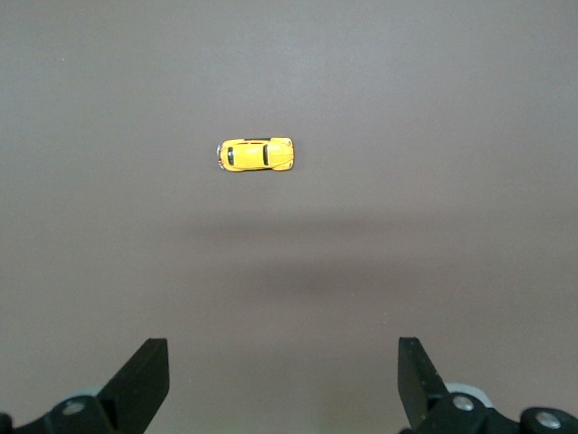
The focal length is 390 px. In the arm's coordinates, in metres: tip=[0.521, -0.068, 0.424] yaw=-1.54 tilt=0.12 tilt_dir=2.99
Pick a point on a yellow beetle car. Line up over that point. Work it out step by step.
Yellow beetle car: at (257, 155)
Where the gripper would land: (308, 179)
Gap right in the image: about -0.071 m
Gap up in the image: about 0.040 m
Image right, in the arm's axes = (cos(yaw), sin(yaw)) = (cos(-1.54), sin(-1.54)) = (0.031, -1.000)
Image up, in the arm's axes = (-sin(yaw), cos(yaw)) = (1.000, 0.031)
Move = gap right * image right + gap up * image up = -0.071 * (0.031, -1.000) + 0.040 * (1.000, 0.031) = (0.038, 0.072) m
New position = tip + move = (0.521, -0.068) + (0.038, 0.072) = (0.559, 0.004) m
Length of the move = sqrt(0.038^2 + 0.072^2) = 0.081 m
Lined up before the move (within 0.02 m)? 0.081 >= 0.02, so no
